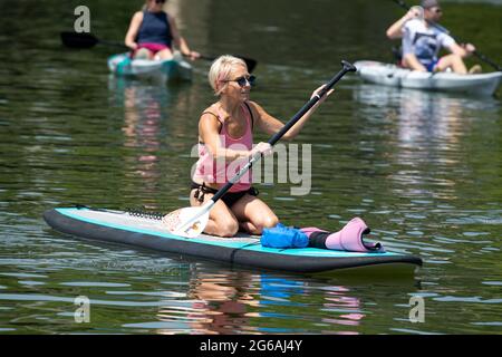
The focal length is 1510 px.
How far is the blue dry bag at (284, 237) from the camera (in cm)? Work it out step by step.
Edges: (260, 238), (308, 238)
True span ≈ 37.4 cm
Span in the image = 308 - 260 = 48 px
Depth = focal length · true span / span in the image = 1510 · 37.4 / 48 = 1176.5 cm
